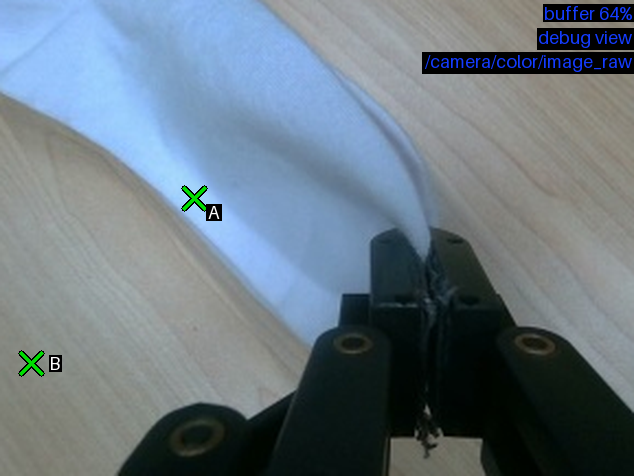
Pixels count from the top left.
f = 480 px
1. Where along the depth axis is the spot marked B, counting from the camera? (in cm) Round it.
18 centimetres
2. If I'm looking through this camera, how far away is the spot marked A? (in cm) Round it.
18 centimetres
